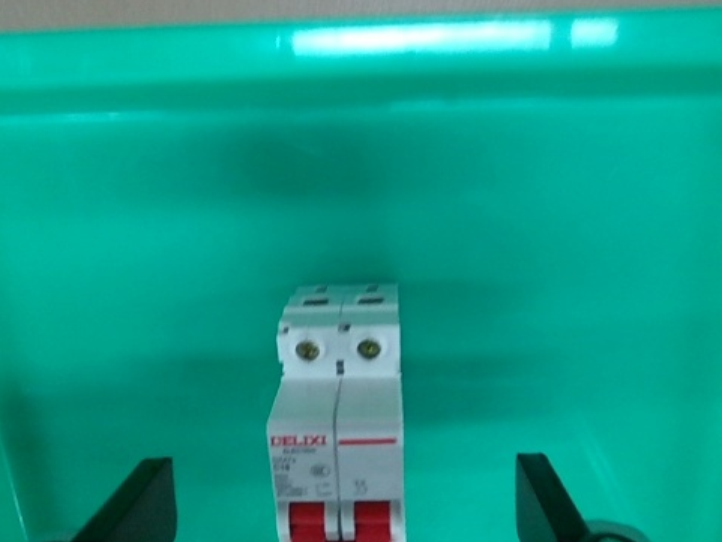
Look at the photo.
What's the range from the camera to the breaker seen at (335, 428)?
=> Around 0.149 m
